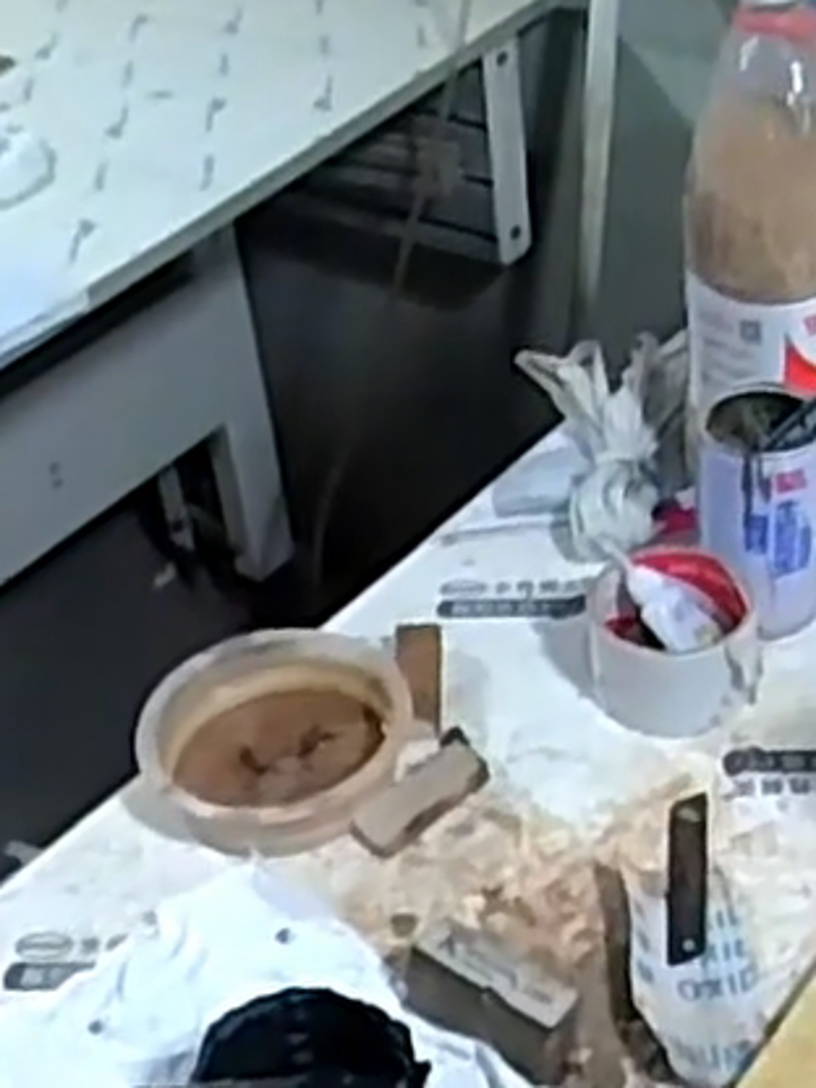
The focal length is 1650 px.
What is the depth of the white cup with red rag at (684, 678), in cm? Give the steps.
Edges: (672, 545), (672, 738)
Physical size ~ 9.6 cm
Apparent size = 738 - 545 = 193 px
Distance = focal length * physical size / apparent size = 1650 * 9.6 / 193 = 82.1 cm
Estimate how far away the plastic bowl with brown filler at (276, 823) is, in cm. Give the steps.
Edges: (133, 732), (423, 732)
Physical size ~ 14.0 cm
Apparent size = 423 - 133 = 290 px
Distance = focal length * physical size / apparent size = 1650 * 14.0 / 290 = 79.7 cm
